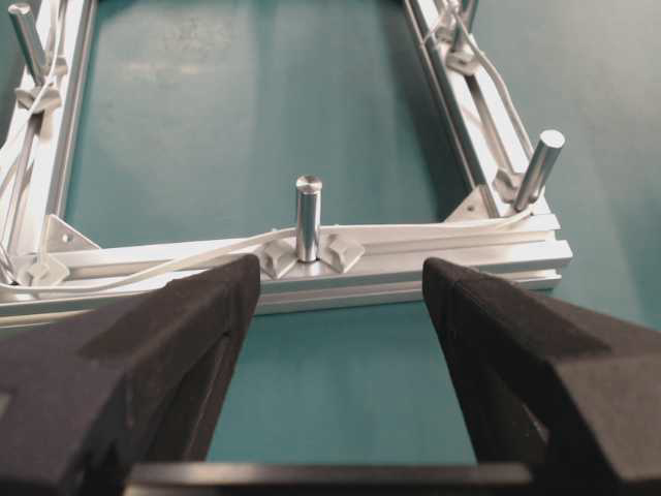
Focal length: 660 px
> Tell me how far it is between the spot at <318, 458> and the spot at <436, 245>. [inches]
approximately 4.9 inches
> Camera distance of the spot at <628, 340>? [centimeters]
approximately 8.7 centimeters
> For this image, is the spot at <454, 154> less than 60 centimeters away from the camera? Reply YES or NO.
YES
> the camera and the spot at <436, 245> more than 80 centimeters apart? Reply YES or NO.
NO
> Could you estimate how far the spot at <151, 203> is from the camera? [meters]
approximately 0.394 meters
